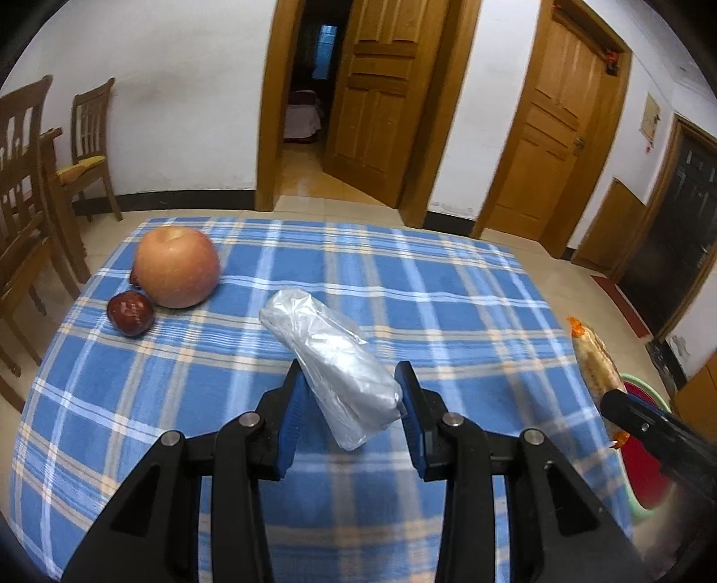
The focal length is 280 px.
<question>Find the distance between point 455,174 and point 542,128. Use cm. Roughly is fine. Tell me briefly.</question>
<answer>The 3D distance between point 455,174 and point 542,128 comes to 85 centimeters.</answer>
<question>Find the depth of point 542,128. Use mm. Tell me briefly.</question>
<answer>Looking through the camera, point 542,128 is about 1296 millimeters away.</answer>
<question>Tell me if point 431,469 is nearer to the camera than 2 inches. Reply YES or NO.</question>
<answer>NO</answer>
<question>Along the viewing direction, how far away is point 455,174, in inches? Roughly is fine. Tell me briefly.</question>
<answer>From the viewpoint of this photo, point 455,174 is 54 inches away.</answer>
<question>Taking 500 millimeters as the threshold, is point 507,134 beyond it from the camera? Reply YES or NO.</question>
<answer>YES</answer>
